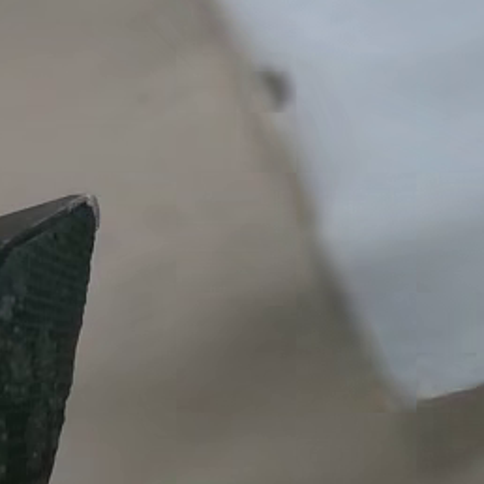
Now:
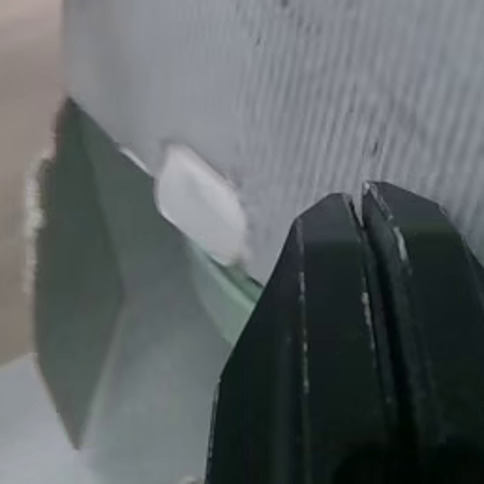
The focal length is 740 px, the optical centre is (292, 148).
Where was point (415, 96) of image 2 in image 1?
moved
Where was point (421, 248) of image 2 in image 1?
on the gripper
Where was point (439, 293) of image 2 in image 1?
on the gripper
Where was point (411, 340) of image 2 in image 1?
on the gripper
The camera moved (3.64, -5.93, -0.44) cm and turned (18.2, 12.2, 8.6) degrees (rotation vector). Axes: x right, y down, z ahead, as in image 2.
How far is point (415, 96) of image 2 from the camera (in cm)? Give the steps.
Match in image 1: it moved, so can't triangulate
Estimated depth: about 10.1 cm
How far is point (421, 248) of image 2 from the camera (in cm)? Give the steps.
Match in image 1: it moves with the camera, so can't triangulate
Estimated depth: about 7.6 cm
